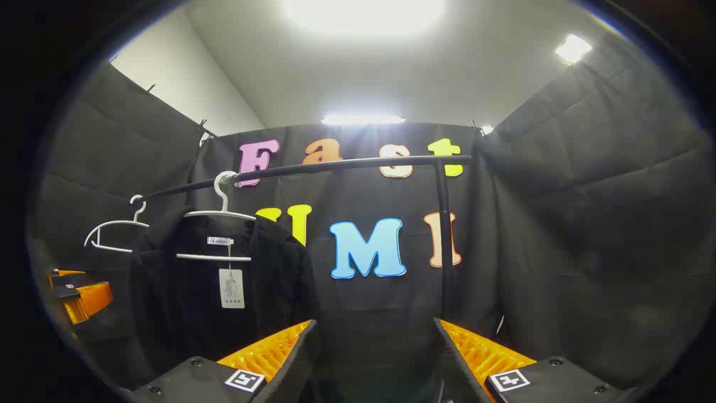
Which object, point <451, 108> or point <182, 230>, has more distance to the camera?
Point <451, 108>
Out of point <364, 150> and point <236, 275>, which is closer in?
Point <236, 275>
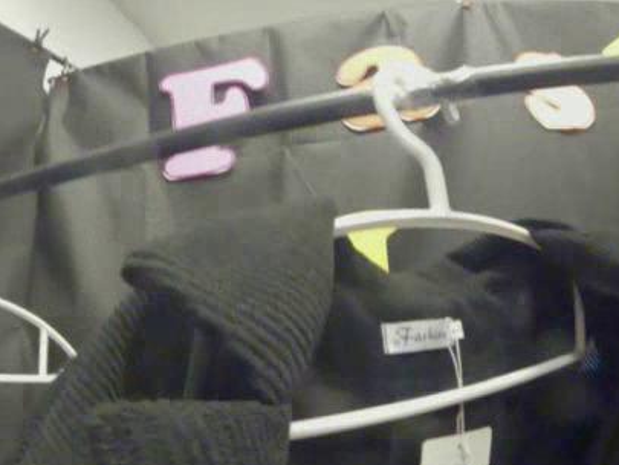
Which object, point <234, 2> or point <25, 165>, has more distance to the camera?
Point <234, 2>
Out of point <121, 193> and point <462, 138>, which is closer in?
Point <462, 138>
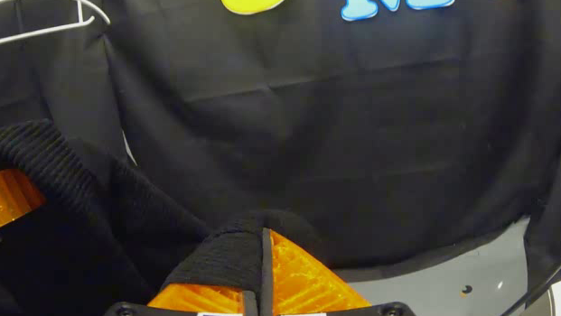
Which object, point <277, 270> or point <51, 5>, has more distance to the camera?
Point <51, 5>
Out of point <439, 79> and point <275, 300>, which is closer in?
Point <275, 300>
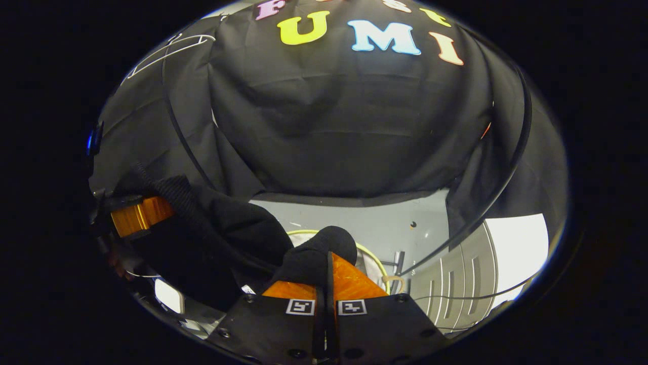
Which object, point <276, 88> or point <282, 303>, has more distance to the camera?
Point <276, 88>
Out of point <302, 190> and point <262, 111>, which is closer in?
Point <262, 111>
